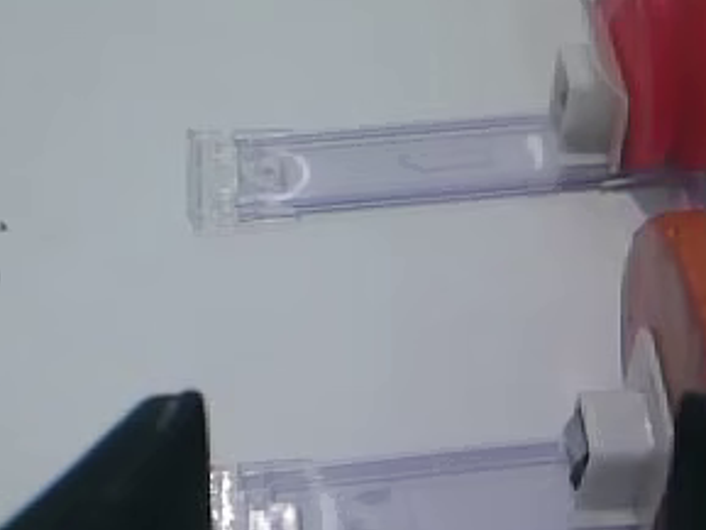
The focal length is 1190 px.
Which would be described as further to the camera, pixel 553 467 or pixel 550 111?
pixel 550 111

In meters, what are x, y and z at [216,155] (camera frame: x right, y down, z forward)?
(-0.048, -0.039, 0.424)

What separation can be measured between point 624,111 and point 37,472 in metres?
0.209

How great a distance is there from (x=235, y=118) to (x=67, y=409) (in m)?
0.122

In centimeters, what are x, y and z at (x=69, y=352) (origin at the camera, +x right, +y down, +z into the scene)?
(-8.7, 2.7, 38.2)

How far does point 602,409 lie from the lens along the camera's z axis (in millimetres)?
315

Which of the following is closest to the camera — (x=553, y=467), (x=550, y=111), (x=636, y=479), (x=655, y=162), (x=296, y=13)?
(x=636, y=479)

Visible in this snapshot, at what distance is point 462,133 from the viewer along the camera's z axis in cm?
42.4

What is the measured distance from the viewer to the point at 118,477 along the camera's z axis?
3.92 inches

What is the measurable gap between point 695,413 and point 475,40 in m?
0.355

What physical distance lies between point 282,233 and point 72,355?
0.252 feet

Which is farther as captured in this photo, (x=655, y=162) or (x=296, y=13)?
(x=296, y=13)

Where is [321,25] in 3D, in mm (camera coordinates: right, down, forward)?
(-12, -93, 459)

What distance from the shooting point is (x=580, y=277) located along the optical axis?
388 millimetres

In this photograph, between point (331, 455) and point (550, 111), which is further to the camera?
point (550, 111)

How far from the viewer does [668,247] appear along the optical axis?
28.5 cm

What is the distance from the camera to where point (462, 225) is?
0.402m

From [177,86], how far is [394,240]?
0.107 meters

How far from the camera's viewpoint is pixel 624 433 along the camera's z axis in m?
0.309

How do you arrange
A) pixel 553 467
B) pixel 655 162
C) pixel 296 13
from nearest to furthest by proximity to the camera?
pixel 553 467 → pixel 655 162 → pixel 296 13

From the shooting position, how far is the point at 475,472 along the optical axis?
352mm

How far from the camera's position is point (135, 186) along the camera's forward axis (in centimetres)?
41.8

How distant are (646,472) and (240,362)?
130 mm
